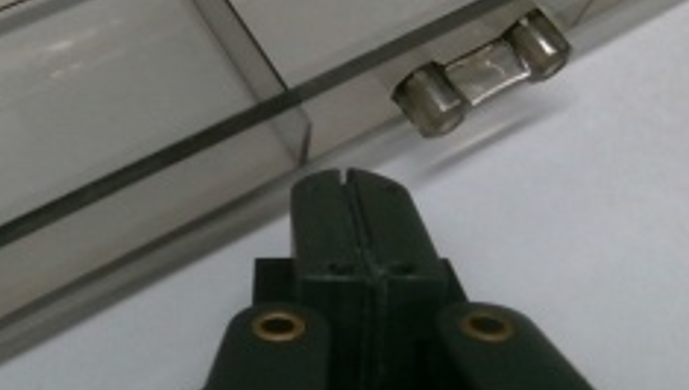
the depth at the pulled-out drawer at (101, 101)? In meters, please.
0.129 meters
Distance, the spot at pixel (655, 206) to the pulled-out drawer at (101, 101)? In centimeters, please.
11.5 centimeters
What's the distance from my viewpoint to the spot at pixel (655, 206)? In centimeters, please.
13.4 centimeters
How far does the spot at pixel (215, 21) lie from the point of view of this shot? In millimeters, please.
140 millimeters
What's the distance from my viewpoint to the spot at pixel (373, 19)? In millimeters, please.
146 millimeters
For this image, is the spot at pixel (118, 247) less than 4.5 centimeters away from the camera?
no
